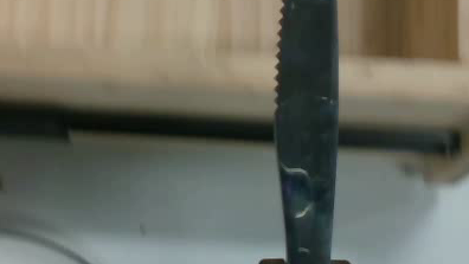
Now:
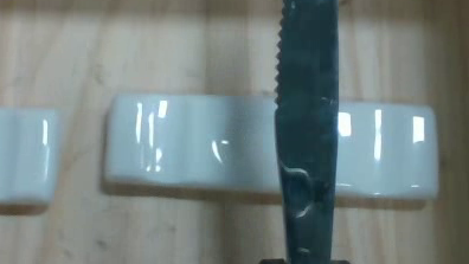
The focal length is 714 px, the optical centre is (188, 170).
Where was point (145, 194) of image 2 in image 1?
out of view
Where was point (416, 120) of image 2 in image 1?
out of view
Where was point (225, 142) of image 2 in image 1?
out of view
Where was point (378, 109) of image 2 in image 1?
out of view
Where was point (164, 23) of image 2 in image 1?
out of view
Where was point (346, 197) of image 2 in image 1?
out of view
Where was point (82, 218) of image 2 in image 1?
out of view
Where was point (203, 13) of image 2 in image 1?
out of view
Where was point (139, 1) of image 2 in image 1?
out of view
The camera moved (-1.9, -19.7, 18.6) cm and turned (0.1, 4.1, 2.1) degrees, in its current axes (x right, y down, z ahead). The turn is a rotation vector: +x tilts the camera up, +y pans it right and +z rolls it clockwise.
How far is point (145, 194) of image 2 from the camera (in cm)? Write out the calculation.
In image 1: out of view, so can't triangulate
Depth ≈ 25.5 cm
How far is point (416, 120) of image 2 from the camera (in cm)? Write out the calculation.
In image 1: out of view, so can't triangulate
Depth ≈ 25.2 cm
